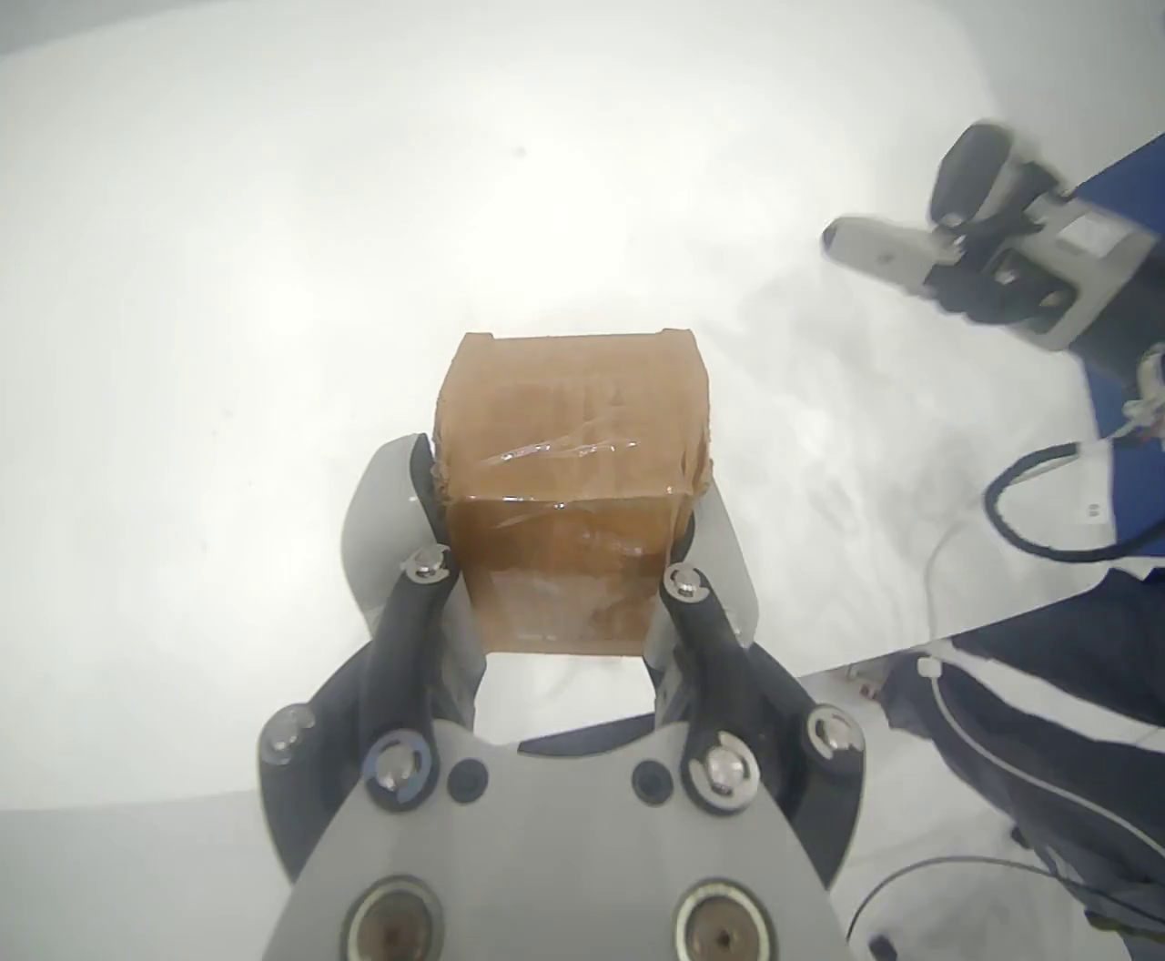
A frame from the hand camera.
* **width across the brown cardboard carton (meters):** 0.060
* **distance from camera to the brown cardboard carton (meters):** 0.103
